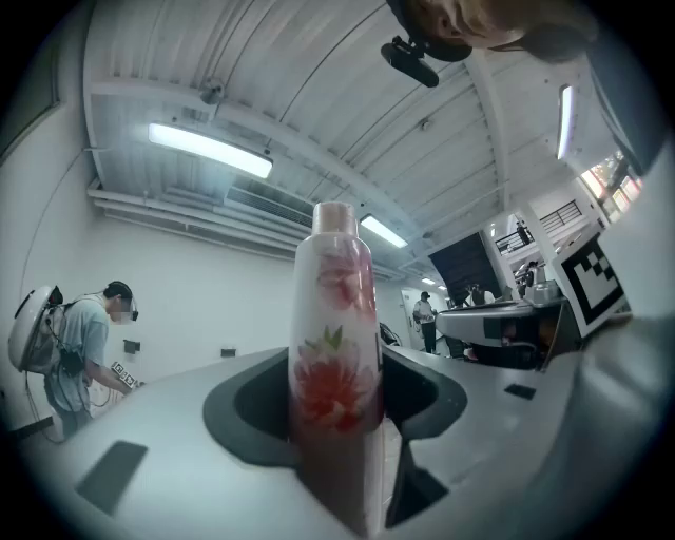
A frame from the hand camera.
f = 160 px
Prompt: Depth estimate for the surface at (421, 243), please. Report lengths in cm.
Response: about 342.4cm

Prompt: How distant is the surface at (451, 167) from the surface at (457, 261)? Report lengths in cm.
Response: about 269.2cm

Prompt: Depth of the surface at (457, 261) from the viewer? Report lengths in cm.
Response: about 353.0cm

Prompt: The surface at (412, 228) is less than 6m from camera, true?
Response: yep

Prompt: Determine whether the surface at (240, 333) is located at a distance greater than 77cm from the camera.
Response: yep

